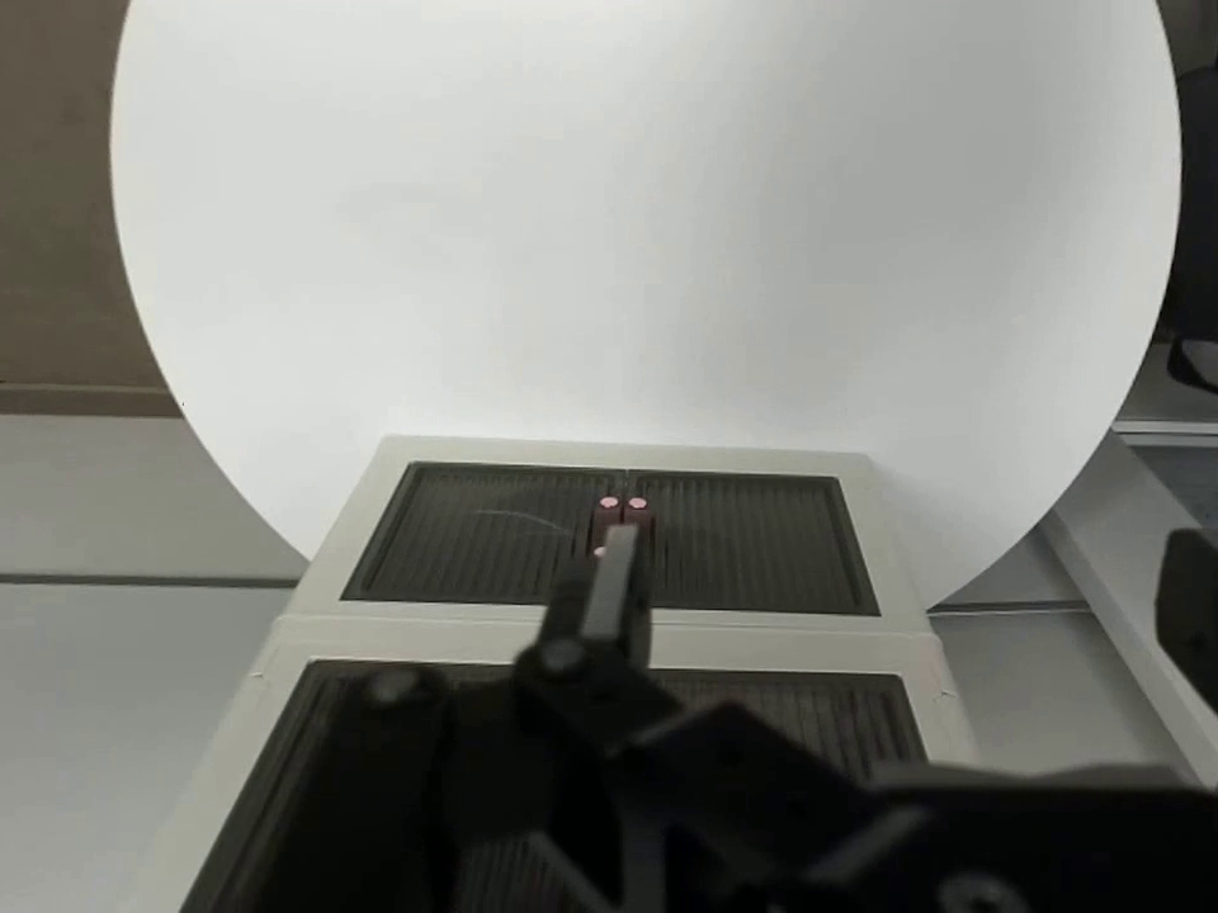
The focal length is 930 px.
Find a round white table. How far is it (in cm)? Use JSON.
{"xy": [651, 252], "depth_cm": 80.3}
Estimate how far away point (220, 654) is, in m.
1.043
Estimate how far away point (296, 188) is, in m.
0.762
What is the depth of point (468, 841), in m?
0.112
